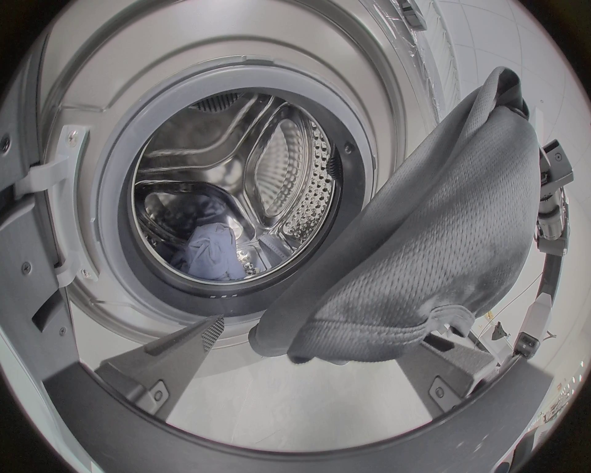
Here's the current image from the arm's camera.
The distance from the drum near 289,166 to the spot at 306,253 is 28.6 centimetres.
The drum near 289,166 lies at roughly 46.1 centimetres from the camera.
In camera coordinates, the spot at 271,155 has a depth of 40.7 centimetres.
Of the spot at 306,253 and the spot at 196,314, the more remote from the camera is the spot at 306,253.
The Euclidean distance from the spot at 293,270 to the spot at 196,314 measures 19.6 centimetres.
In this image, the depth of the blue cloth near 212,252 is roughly 28.4 centimetres.
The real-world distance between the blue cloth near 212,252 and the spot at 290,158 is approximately 34.0 centimetres.
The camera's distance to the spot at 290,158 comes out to 44.7 centimetres.
